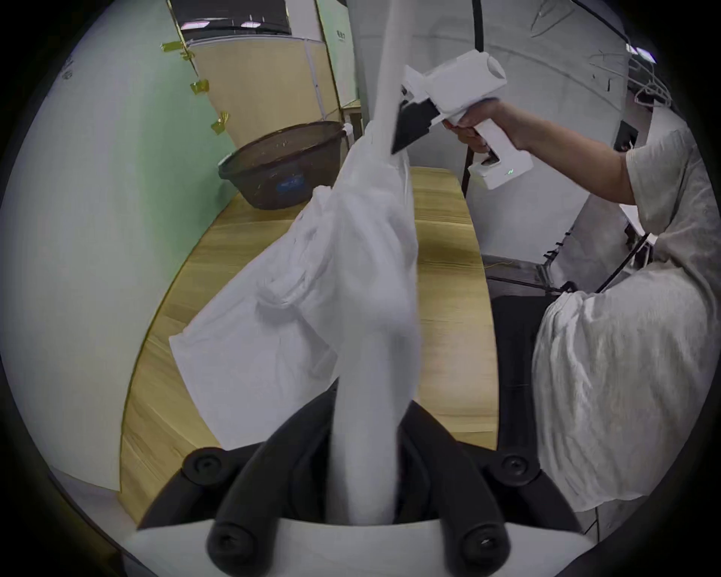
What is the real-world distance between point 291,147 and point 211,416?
2.447ft

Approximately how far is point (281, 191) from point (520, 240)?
1.201 m

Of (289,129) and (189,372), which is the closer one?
(189,372)

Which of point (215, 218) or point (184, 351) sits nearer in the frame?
point (184, 351)

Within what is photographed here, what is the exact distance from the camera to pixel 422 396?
23.8cm

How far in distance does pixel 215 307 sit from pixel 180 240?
1.108 ft

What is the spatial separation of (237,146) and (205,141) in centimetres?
16.4

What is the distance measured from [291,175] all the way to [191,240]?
36.7cm

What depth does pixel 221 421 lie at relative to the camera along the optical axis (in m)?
0.225

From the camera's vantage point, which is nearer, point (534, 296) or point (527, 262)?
point (534, 296)

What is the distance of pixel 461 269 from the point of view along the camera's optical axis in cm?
34.7

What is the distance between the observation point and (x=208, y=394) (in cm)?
24.7

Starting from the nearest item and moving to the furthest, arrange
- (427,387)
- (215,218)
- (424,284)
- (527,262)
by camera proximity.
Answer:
(427,387)
(424,284)
(215,218)
(527,262)

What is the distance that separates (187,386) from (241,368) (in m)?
0.124

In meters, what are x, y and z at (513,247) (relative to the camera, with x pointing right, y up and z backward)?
(0.880, 0.244, -1.022)

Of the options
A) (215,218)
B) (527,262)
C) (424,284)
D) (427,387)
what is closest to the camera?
(427,387)

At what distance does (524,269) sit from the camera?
1077 mm

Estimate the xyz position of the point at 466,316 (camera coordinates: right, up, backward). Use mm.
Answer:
(159, -41, -296)

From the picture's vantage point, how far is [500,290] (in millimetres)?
1048

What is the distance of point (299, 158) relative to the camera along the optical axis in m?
0.396

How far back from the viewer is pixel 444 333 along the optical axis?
0.937 feet

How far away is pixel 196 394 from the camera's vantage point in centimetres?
24.6

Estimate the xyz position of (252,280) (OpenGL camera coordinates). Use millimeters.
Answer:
(-182, 15, -328)
